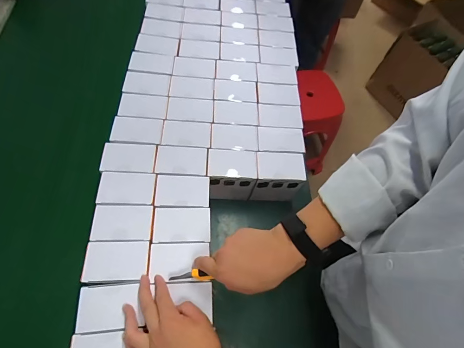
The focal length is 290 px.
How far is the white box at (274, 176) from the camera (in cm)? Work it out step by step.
Edge pixels: (249, 199), (303, 155)
True size ≈ 15.1 cm
Apparent size = sqrt((303 - 249)^2 + (199 - 155)^2) = 70 px
Depth = focal length * true size / apparent size = 290 * 15.1 / 70 = 62.6 cm
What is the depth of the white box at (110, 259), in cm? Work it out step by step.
Edge pixels: (84, 262), (147, 262)
True size ≈ 10.2 cm
Apparent size = 147 - 84 = 63 px
Depth = focal length * true size / apparent size = 290 * 10.2 / 63 = 47.0 cm
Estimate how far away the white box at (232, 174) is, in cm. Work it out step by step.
Edge pixels: (232, 150), (232, 199)
True size ≈ 10.5 cm
Apparent size = 199 - 150 = 49 px
Depth = focal length * true size / apparent size = 290 * 10.5 / 49 = 62.1 cm
